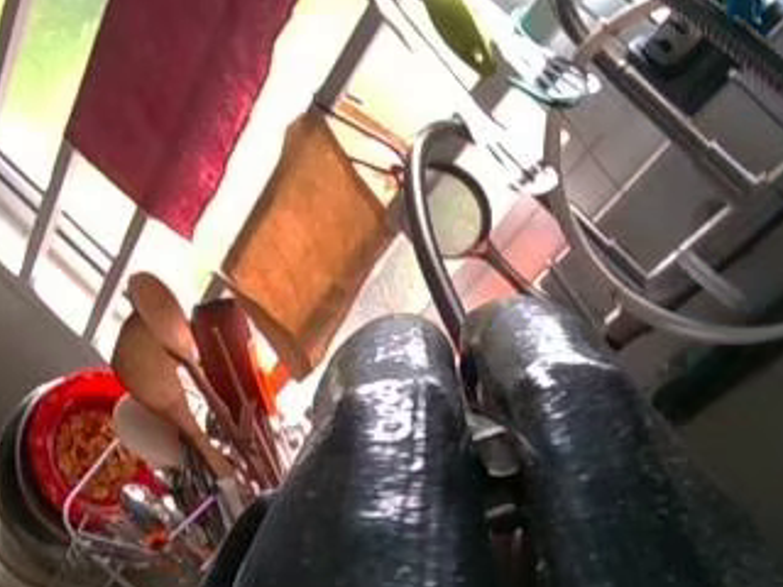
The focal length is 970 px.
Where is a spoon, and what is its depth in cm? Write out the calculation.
Position in the image: (148, 372)
Endpoints: (121, 336), (229, 473)
Apparent size = sqrt((229 - 121)^2 + (473 - 336)^2) = 174 px
Real size ≈ 15.3 cm
Depth = focal length * real size / apparent size = 970 * 15.3 / 174 = 85.3 cm
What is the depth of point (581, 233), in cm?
61.3
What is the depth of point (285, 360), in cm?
87.1
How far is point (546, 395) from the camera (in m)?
0.074
